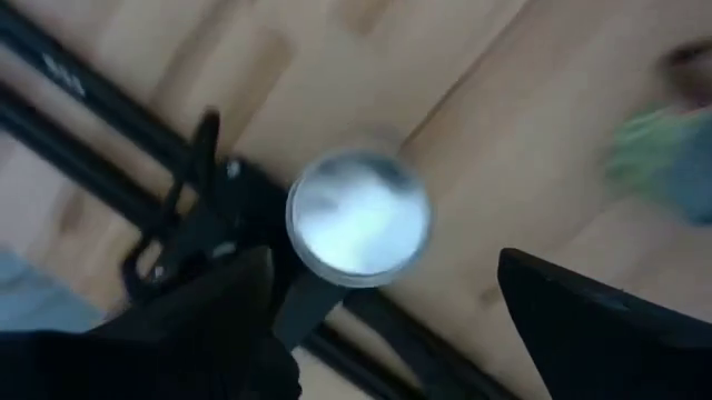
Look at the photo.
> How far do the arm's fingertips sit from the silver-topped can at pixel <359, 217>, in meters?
0.075 meters
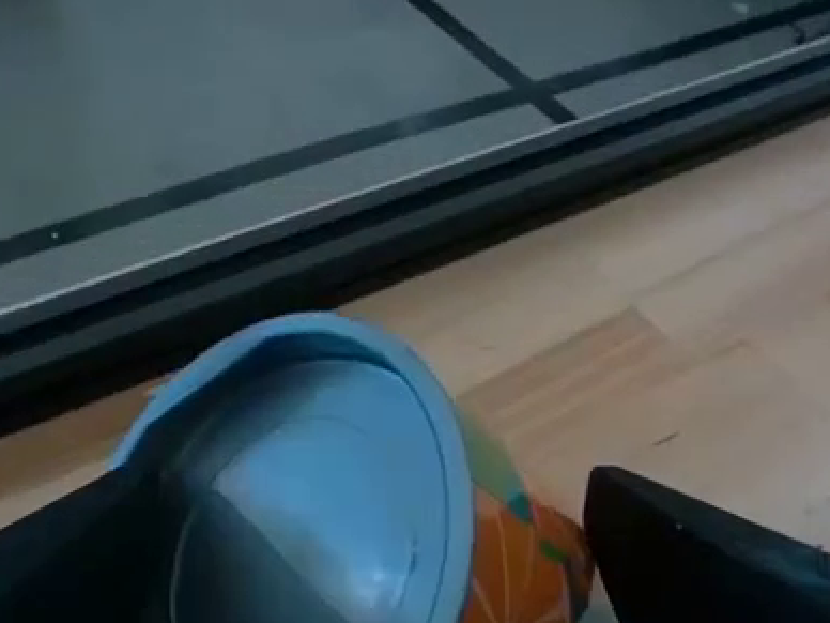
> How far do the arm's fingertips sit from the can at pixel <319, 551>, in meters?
0.022 meters
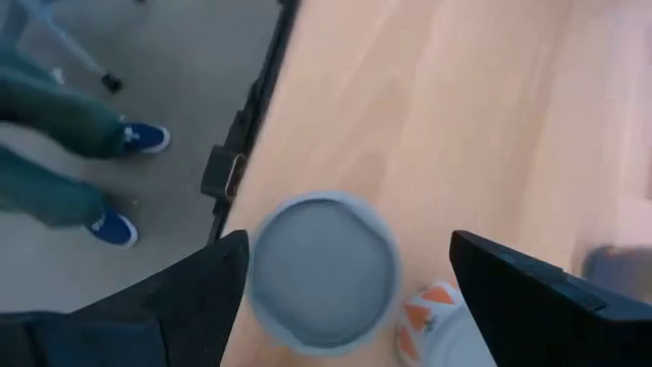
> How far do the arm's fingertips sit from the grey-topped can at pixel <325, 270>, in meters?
0.037 meters
